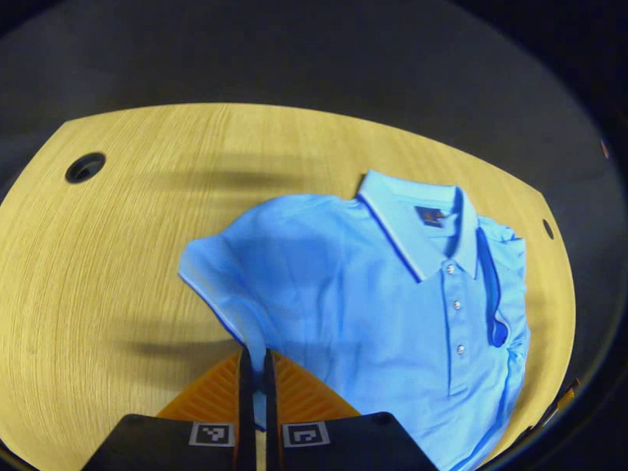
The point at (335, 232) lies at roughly 0.203 meters from the camera.
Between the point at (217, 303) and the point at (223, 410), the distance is 0.087 meters.
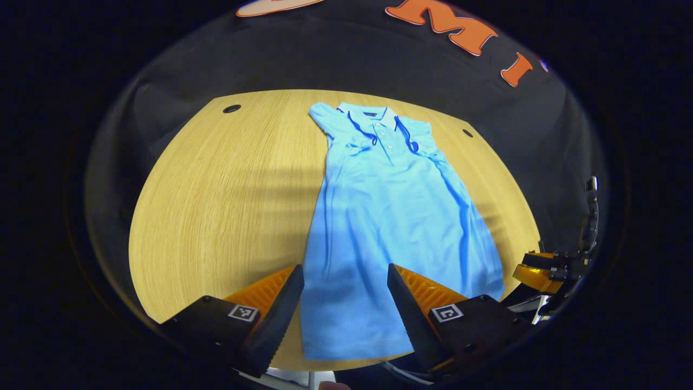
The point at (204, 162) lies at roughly 0.239 meters from the camera.
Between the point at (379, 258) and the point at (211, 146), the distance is 0.388 meters.
